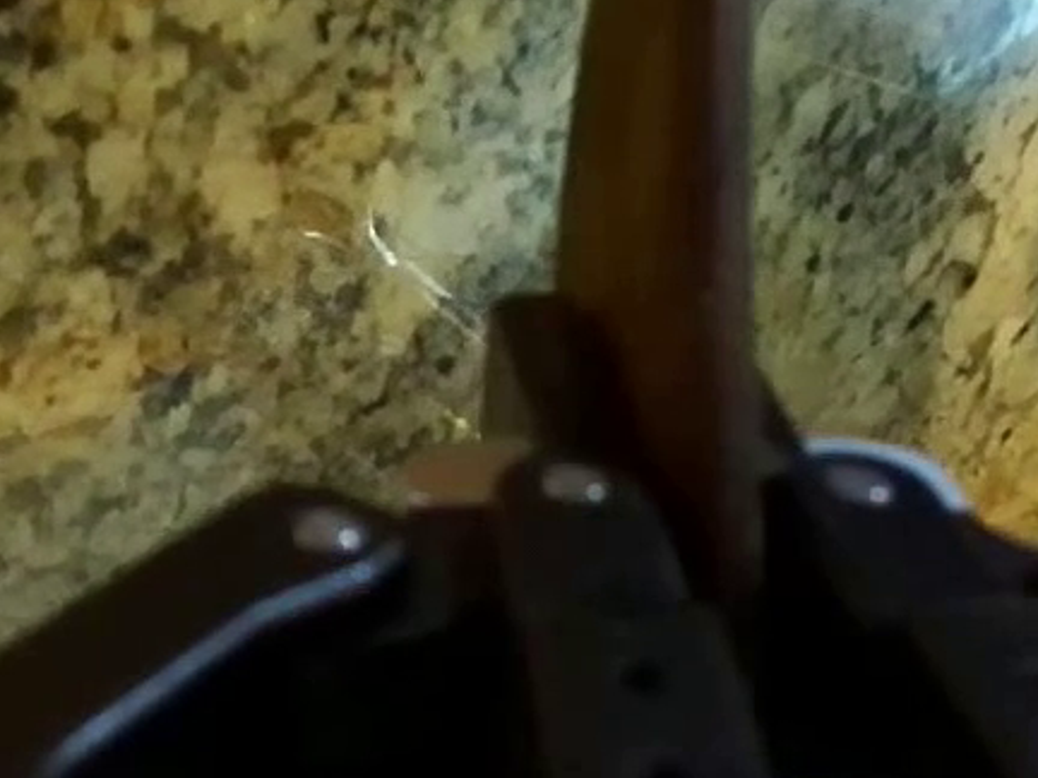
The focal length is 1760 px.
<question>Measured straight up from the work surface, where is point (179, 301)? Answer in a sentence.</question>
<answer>It's 0.0 inches up.</answer>
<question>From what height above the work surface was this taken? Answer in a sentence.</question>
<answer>It's 8.0 inches up.</answer>
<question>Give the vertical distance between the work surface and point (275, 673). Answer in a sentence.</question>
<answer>Its height is 5.4 inches.</answer>
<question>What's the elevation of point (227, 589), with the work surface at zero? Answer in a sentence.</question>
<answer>Its height is 5.2 inches.</answer>
